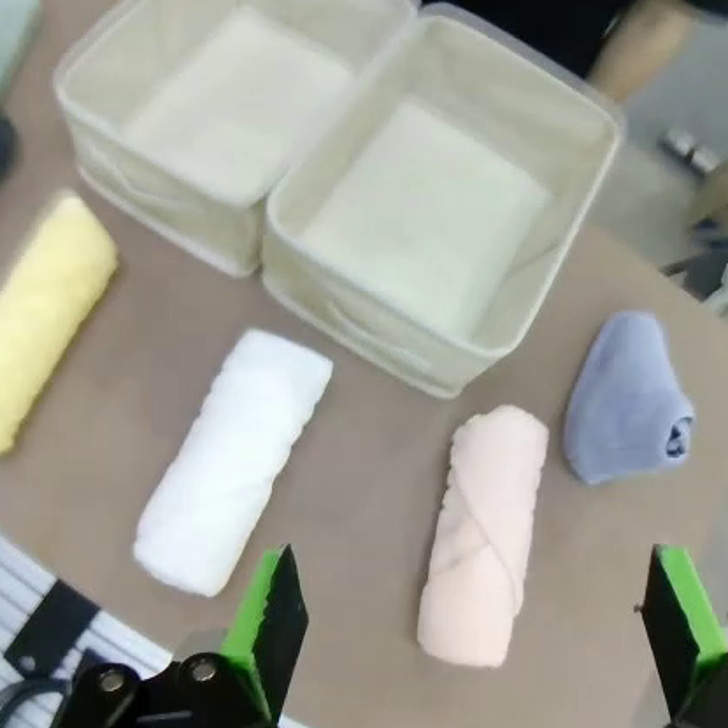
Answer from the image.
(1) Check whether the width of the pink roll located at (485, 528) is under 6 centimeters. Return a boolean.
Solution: false
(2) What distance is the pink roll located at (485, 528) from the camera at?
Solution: Roughly 52.6 centimeters.
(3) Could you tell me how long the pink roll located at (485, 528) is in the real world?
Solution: It measures roughly 22.8 centimeters.
